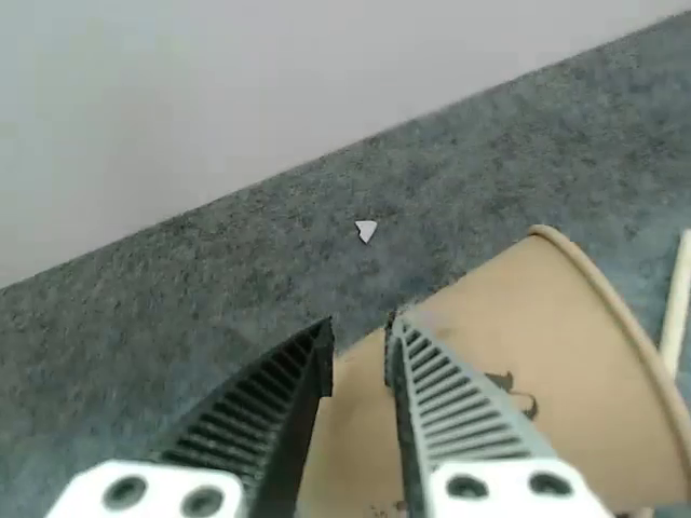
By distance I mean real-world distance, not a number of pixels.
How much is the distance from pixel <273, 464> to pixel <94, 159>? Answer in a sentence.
As the crow flies, pixel <273, 464> to pixel <94, 159> is 29.1 cm.
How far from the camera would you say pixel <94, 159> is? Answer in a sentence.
The camera is separated from pixel <94, 159> by 31.6 cm.
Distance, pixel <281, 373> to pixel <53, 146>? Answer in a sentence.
The Euclidean distance from pixel <281, 373> to pixel <53, 146> measures 27.2 cm.
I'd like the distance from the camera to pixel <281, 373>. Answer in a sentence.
The z-distance from the camera to pixel <281, 373> is 11.0 cm.
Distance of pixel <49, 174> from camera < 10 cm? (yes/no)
No.
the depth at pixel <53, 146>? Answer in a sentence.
The camera depth at pixel <53, 146> is 30.3 cm.
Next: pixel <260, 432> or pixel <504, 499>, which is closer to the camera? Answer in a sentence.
For pixel <260, 432> versus pixel <504, 499>, closer to the camera is pixel <504, 499>.
